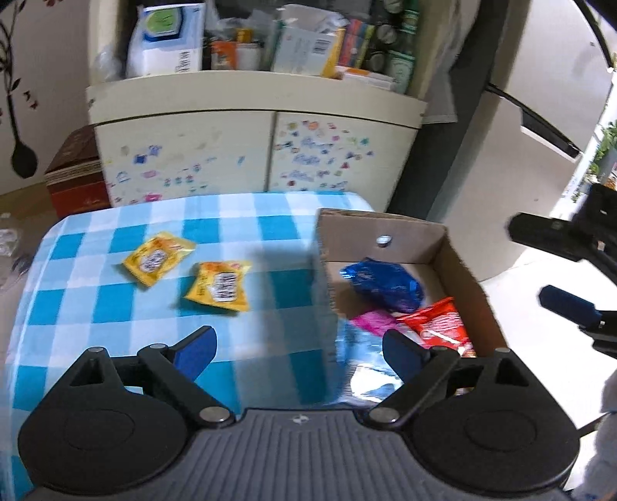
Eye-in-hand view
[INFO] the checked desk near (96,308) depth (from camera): 26.9cm.
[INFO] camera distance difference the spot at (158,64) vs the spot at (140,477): 24.0cm.
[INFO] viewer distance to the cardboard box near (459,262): 33.3cm.
